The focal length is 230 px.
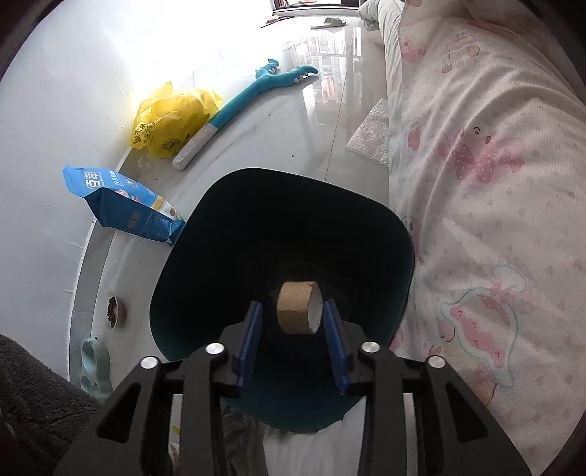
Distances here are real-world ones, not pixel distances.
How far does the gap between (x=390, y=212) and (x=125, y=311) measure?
0.722 meters

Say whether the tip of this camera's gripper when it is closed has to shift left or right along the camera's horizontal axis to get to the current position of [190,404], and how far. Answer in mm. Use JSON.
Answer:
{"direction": "left", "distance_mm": 30}

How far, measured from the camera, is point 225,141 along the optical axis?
0.641 m

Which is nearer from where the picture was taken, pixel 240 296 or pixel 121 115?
pixel 240 296

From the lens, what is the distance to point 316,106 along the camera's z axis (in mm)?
625

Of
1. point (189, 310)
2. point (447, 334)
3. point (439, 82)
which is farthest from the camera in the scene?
point (189, 310)

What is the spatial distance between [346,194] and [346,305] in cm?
26.7

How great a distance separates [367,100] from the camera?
60.1 centimetres

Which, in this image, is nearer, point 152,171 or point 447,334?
point 447,334

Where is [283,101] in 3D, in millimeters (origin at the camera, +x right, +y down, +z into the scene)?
(-30, -505, 661)

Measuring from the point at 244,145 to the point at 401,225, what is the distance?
1.902 feet

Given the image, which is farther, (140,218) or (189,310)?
(140,218)

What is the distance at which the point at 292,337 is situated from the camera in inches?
16.09

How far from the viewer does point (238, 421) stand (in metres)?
0.335

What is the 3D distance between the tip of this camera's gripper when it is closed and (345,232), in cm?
14.4

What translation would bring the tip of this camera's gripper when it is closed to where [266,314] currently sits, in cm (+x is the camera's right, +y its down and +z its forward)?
(-5.3, 9.7, 30.0)

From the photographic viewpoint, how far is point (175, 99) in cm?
55.1

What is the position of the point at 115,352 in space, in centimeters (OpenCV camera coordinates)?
(-56.7, 33.6, 49.3)

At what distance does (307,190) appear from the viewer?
0.214m

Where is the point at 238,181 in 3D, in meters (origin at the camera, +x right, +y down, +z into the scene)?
(-0.058, -0.071, 0.231)

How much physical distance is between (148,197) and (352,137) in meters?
0.559

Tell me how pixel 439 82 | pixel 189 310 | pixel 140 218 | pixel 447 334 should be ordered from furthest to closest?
pixel 140 218 > pixel 189 310 > pixel 439 82 > pixel 447 334

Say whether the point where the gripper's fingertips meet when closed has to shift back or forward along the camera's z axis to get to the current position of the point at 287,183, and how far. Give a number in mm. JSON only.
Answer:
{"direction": "forward", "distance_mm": 89}

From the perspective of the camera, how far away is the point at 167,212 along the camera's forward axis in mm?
521

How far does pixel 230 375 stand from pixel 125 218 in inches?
19.12

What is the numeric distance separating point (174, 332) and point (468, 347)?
10.25 inches

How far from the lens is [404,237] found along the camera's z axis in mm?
175
